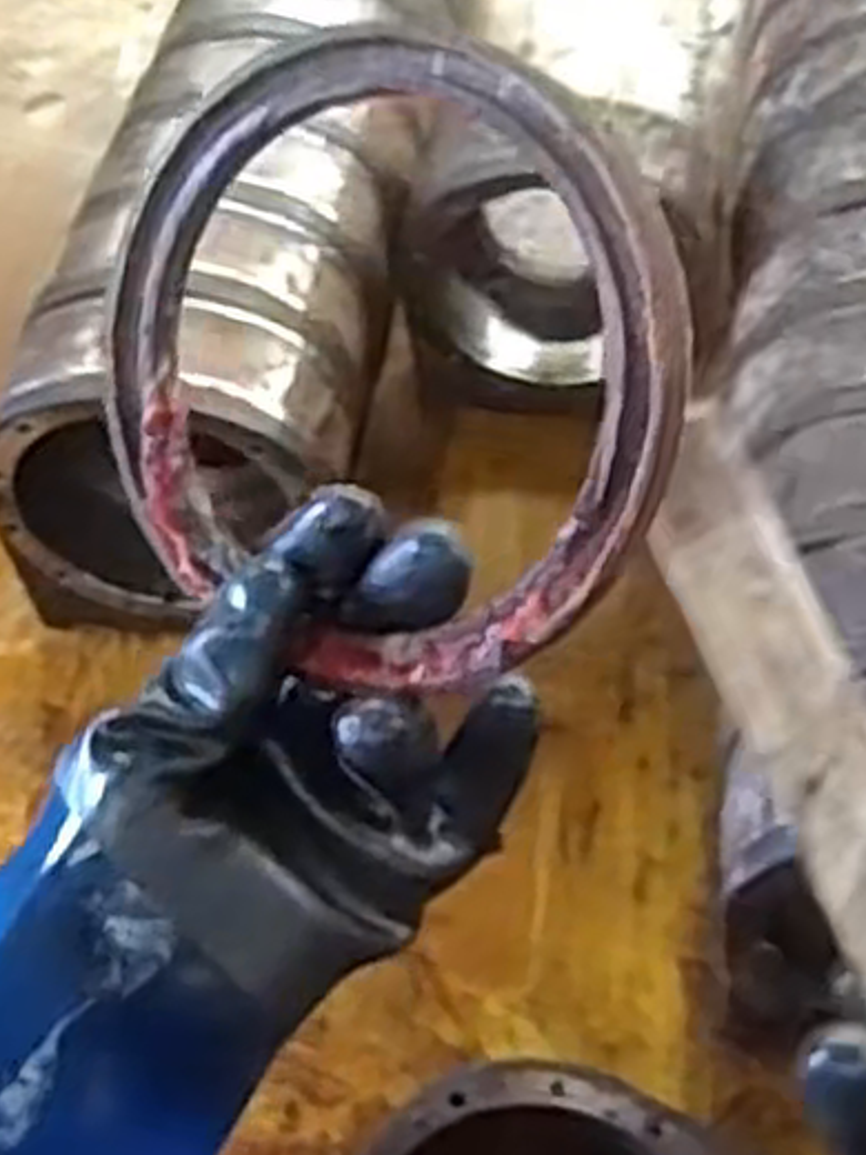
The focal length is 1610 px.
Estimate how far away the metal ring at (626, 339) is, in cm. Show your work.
Endpoints: (405, 28), (405, 696)
Physical span ≈ 16.1 cm
Apparent span = 696 − 28 = 668 px
Distance = focal length × physical span / apparent span = 1610 × 16.1 / 668 = 38.8 cm
